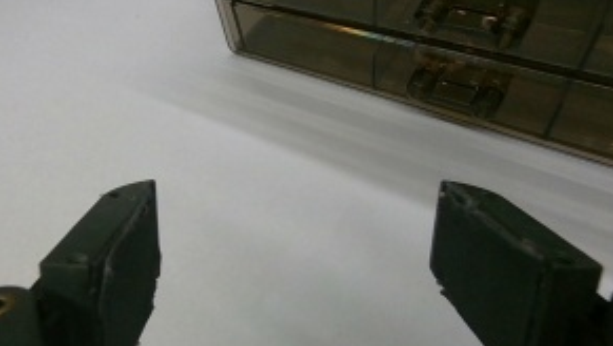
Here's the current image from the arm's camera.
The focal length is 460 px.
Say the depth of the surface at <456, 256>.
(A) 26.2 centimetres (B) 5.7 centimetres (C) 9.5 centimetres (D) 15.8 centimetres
C
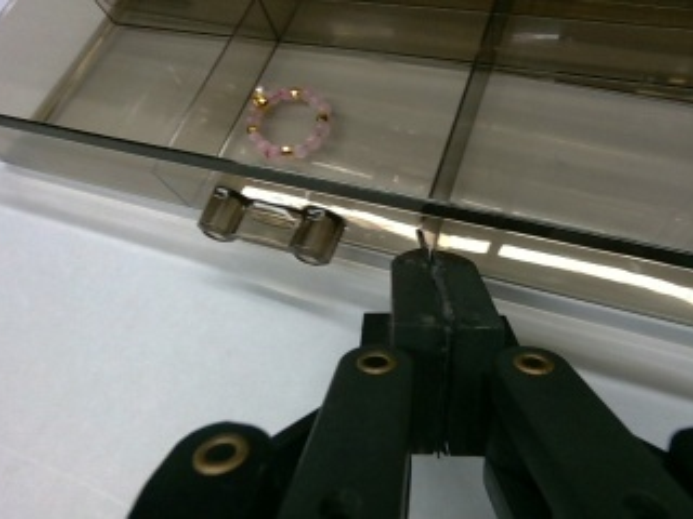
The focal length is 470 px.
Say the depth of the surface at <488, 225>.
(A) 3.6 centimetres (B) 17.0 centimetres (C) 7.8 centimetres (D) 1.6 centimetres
C
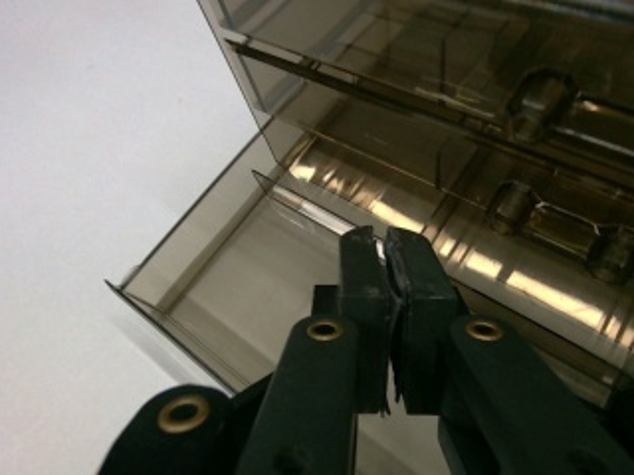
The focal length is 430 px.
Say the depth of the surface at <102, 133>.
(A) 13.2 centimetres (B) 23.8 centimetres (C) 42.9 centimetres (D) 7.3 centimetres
B
